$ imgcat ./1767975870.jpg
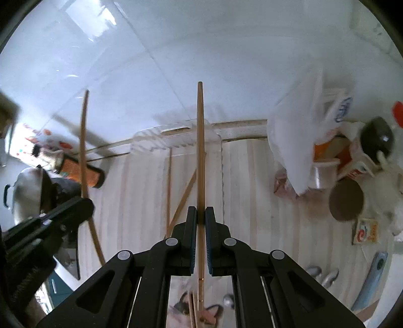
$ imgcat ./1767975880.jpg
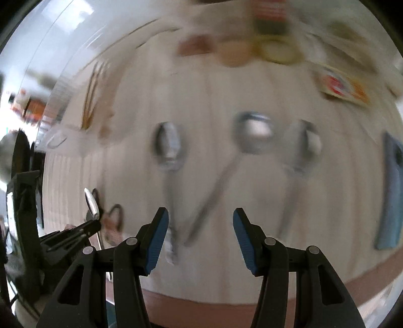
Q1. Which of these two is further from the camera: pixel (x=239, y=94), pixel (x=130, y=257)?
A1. pixel (x=239, y=94)

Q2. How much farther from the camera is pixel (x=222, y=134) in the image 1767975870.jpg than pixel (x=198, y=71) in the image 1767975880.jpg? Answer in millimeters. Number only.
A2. 157

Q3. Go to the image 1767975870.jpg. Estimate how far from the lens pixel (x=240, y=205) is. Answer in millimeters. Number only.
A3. 281

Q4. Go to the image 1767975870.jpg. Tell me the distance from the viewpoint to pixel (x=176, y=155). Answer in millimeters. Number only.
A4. 348

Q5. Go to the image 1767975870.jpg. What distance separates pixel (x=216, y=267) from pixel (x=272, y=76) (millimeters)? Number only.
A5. 223

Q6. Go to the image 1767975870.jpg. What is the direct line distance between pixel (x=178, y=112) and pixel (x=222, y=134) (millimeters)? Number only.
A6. 103

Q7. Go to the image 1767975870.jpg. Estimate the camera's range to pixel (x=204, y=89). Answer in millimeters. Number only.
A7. 207

